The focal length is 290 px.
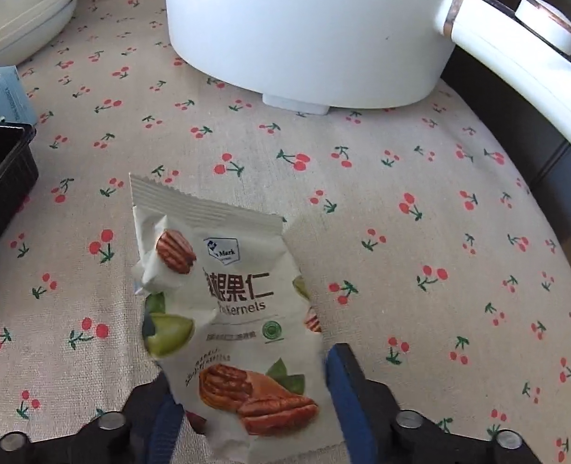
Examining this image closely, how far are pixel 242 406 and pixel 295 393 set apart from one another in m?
0.017

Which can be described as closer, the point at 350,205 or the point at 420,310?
the point at 420,310

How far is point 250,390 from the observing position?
3.62 inches

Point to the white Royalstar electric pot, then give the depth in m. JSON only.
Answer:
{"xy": [307, 25], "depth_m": 0.150}

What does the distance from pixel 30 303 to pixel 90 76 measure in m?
0.183

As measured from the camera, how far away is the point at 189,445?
9.6 centimetres

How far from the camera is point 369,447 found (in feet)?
0.220

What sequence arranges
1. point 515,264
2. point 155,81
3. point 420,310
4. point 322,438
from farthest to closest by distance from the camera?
point 155,81 > point 515,264 > point 420,310 > point 322,438

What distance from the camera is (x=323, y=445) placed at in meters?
0.099

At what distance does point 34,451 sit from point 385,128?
23.3 centimetres

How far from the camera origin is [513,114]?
29.5 centimetres

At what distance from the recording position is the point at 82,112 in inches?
7.22

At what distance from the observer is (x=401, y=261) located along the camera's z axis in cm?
15.1

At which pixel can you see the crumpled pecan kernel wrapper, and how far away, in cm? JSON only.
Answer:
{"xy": [232, 329], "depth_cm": 9.4}

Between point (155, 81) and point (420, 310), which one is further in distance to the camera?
point (155, 81)

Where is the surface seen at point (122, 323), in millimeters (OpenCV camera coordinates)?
(-64, 35, 117)

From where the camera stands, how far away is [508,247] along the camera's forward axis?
0.167 metres

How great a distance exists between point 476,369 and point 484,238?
0.076m

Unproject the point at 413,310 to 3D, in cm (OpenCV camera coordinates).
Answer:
(5.7, 3.3, 13.8)
